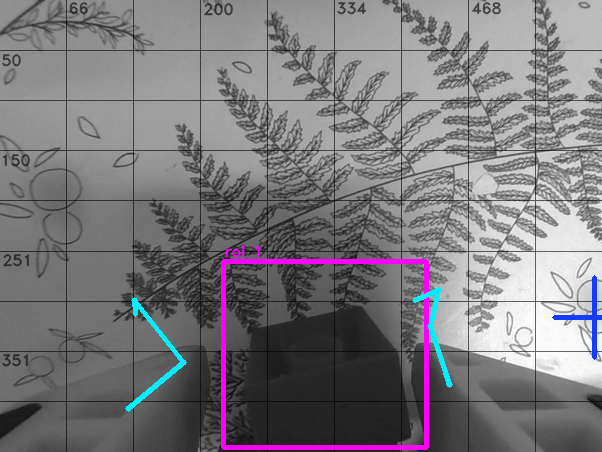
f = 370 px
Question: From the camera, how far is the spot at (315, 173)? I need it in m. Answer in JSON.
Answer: {"value_m": 0.100}

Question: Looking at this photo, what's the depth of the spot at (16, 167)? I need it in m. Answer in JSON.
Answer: {"value_m": 0.093}

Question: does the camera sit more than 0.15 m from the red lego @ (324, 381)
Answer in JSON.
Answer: {"value": false}

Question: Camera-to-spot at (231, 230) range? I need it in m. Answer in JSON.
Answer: {"value_m": 0.099}

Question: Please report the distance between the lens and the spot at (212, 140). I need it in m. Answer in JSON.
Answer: {"value_m": 0.097}

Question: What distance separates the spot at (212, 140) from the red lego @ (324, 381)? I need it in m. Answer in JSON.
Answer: {"value_m": 0.065}

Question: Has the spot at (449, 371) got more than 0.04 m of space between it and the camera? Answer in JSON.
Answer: {"value": true}

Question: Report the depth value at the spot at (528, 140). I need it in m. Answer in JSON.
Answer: {"value_m": 0.104}

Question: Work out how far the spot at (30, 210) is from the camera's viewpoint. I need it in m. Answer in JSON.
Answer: {"value_m": 0.094}

